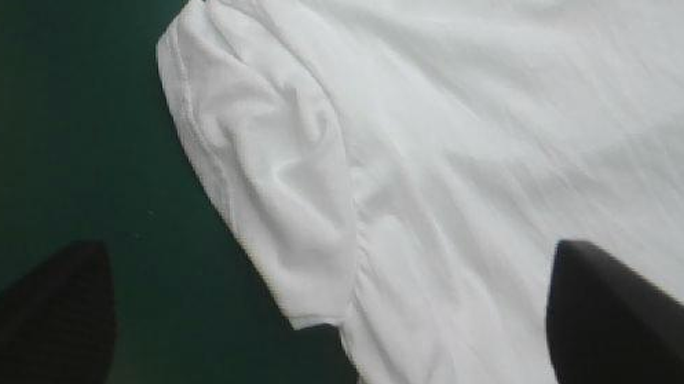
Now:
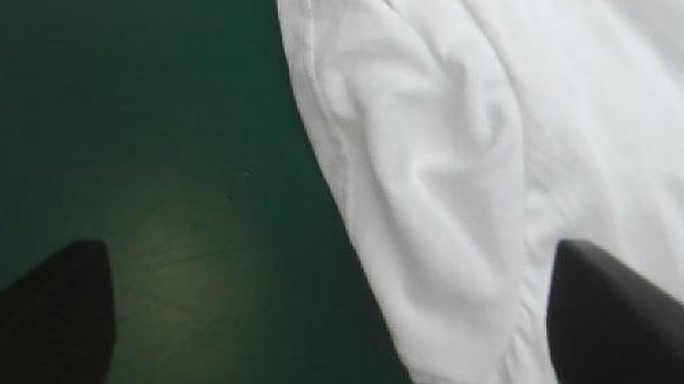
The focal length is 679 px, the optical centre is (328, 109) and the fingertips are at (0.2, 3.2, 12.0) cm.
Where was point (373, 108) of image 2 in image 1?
[238, 131]
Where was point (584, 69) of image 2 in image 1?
[376, 86]
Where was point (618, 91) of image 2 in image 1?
[400, 97]
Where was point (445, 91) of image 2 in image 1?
[285, 110]
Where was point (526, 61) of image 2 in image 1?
[336, 83]
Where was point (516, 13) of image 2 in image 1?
[326, 53]
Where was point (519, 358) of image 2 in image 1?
[363, 287]
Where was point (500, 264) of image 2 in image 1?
[340, 223]
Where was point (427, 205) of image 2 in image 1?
[285, 192]
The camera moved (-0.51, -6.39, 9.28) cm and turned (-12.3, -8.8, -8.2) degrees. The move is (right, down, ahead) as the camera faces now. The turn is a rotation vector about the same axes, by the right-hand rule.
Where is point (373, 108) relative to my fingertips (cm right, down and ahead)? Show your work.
Match in image 1: (238, 131)
Lens distortion: small
Corrected for the turn = (238, 131) rotated by (12.3, 8.8, 8.2) degrees = (351, -21)
Shift in y = -21 - 108 = -129 px
Pixels from centre = -21 - 109 = -130 px
Depth = (focal length * move down - pixels from centre * move ahead) / shift = (679 * (-6.39) - (-130) * 9.28) / (-129) = (-4338.81 - (-1206.4)) / (-129) = -3132.41 / (-129) = 24.3 cm
Right of the camera = (x - centre x) * depth / focal length = (373 - 328) * 24.3 / 679 = 1.6 cm
Down from the camera = (y - centre y) * depth / focal length = (108 - 109) * 24.3 / 679 = 0.0 cm
Offset = (right, down, depth) - fingertips = (1.6, 0.0, 24.3) - (0.2, 3.2, 12.0) = (1.4, -3.2, 12.3) cm
If I closed now, would that point be between the fingertips? no
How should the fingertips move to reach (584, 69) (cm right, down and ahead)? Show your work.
Match in image 1: (376, 86)
Lens distortion: small
Corrected for the turn = (376, 86) rotated by (12.3, 8.8, 8.2) degrees = (500, -50)
Shift in y = -50 - 69 = -119 px
Pixels from centre = -50 - 109 = -159 px
Depth = (focal length * move down - pixels from centre * move ahead) / shift = (679 * (-6.39) - (-159) * 9.28) / (-119) = (-4338.81 - (-1475.52)) / (-119) = -2863.29 / (-119) = 24.1 cm
Right of the camera = (x - centre x) * depth / focal length = (584 - 328) * 24.1 / 679 = 9.1 cm
Down from the camera = (y - centre y) * depth / focal length = (69 - 109) * 24.1 / 679 = -1.4 cm
Offset = (right, down, depth) - fingertips = (9.1, -1.4, 24.1) - (0.2, 3.2, 12.0) = (8.9, -4.6, 12.1) cm
If I closed now, would that point be between the fingertips? no
